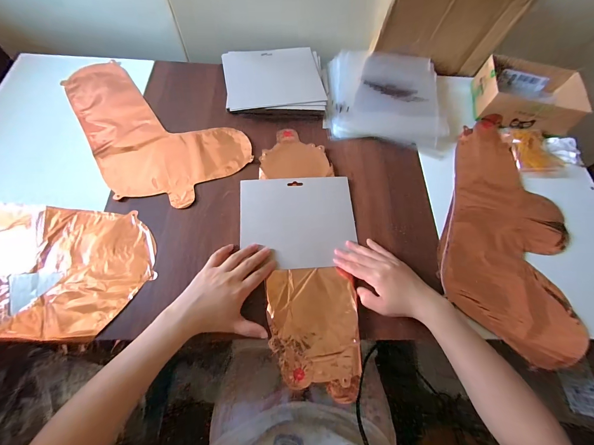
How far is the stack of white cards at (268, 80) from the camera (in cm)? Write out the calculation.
Endpoints: (225, 84), (321, 79)
True size ≈ 20.5 cm
Apparent size = sqrt((321 - 225)^2 + (84 - 79)^2) = 96 px
Focal length ≈ 270 px
Depth = focal length * true size / apparent size = 270 * 20.5 / 96 = 57.7 cm
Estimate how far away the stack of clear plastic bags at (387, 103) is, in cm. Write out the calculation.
Endpoints: (325, 120), (447, 120)
True size ≈ 25.8 cm
Apparent size = 447 - 325 = 122 px
Depth = focal length * true size / apparent size = 270 * 25.8 / 122 = 57.1 cm
